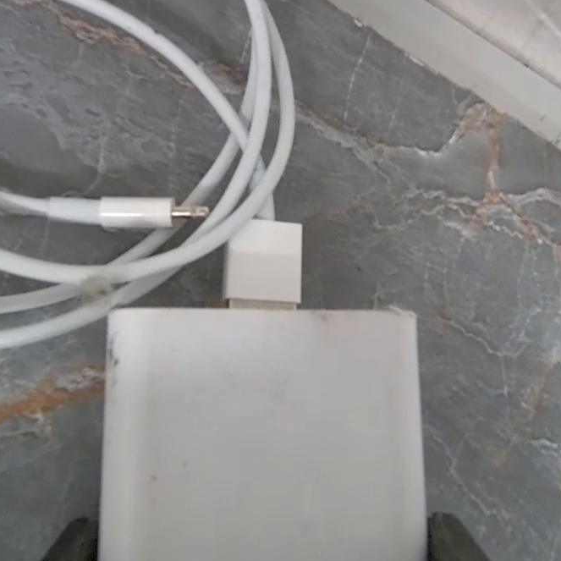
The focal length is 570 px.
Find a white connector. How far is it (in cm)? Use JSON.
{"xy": [263, 251], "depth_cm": 10.0}
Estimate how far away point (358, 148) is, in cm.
12.6
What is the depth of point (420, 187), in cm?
12.9
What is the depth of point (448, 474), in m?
0.118
